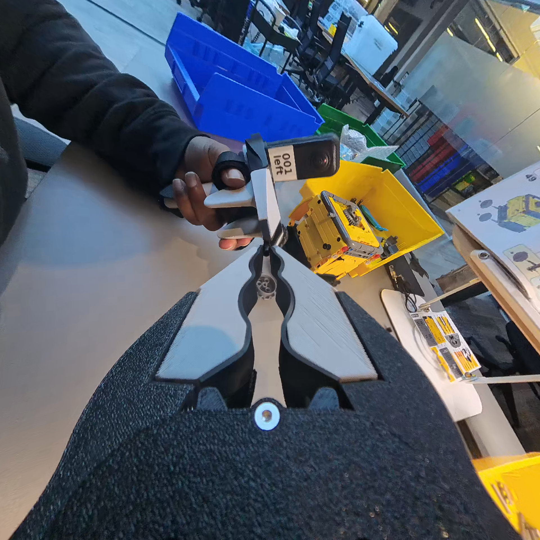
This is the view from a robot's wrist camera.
Distance, the surface at (530, 59) to the surface at (415, 8) in mm?
approx 2467 mm
From the viewpoint of this shot, is the surface at (482, 80) under 2500 mm away?
no
What's the distance to the surface at (417, 357) from the camera position in mm?
It's roughly 387 mm from the lens.
Any idea how far the surface at (292, 512) is from the surface at (153, 363) in mm?
I'd say 50 mm.
What's the camera's distance to the surface at (153, 363) in mm?
Estimated at 67 mm.
Camera-to-surface at (415, 8) range in mm?
Depth: 4436 mm.
Need depth of the surface at (95, 127) from the camera. Answer in mm.
Roughly 257 mm from the viewpoint.
